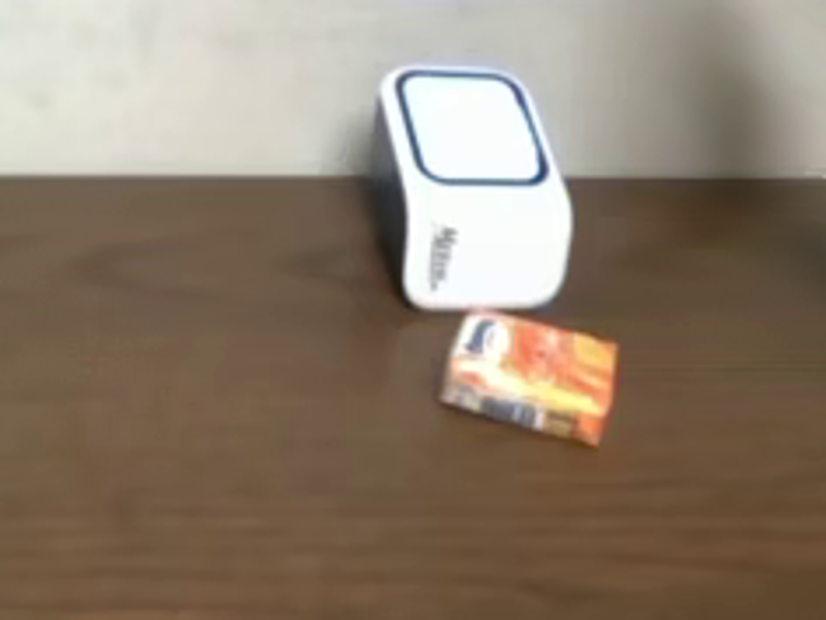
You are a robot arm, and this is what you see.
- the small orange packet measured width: 7.7 cm.
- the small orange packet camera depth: 53.3 cm.
